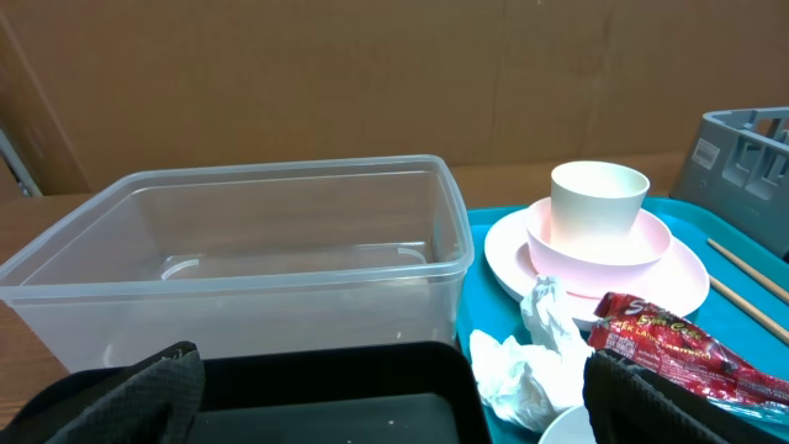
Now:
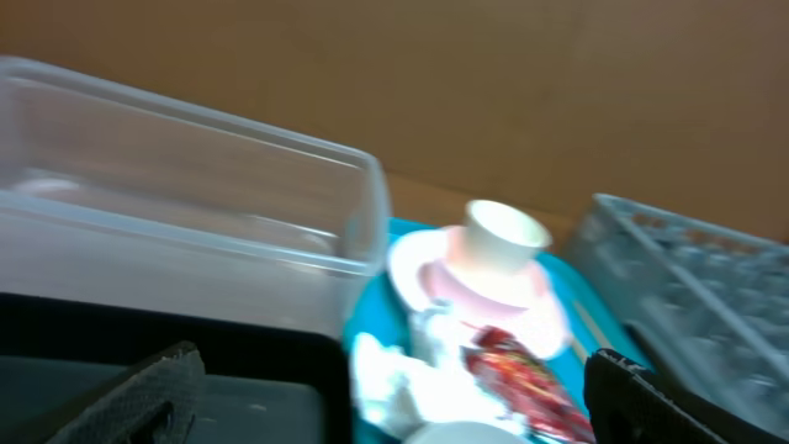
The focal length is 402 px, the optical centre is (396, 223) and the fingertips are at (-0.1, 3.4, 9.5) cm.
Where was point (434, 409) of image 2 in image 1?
[564, 395]
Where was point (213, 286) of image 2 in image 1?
[325, 319]
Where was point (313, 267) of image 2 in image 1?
[410, 278]
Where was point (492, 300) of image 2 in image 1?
[606, 264]
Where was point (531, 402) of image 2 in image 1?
[681, 366]
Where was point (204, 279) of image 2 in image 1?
[315, 314]
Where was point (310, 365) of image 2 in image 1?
[430, 373]
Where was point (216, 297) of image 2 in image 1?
[330, 328]
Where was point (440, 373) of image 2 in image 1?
[562, 355]
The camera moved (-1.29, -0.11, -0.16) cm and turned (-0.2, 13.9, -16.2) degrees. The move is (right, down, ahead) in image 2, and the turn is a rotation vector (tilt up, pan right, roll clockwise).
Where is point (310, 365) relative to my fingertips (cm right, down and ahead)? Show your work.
In image 1: (430, 373)
Lens distortion: small
Corrected for the turn = (430, 373) rotated by (0.2, -13.9, 16.2) degrees = (289, 364)
Disparity in x = 289 - 310 = -21 px
Pixels from centre = 289 - 396 = -107 px
Depth = (focal length · move right - pixels from centre · move ahead) / disparity = (402 · (-1.29) - (-107) · (-0.16)) / (-21) = (-518.58 - 17.12) / (-21) = -535.7 / (-21) = 25.5 cm
Right of the camera = (x - centre x) · depth / focal length = (310 - 396) · 25.5 / 402 = -5.5 cm
Down from the camera = (y - centre y) · depth / focal length = (365 - 223) · 25.5 / 402 = 9.0 cm
Offset = (right, down, depth) - fingertips = (-5.5, 9.0, 25.5) - (-0.1, 3.4, 9.5) = (-5.4, 5.6, 16.0) cm
Between the fingers? no
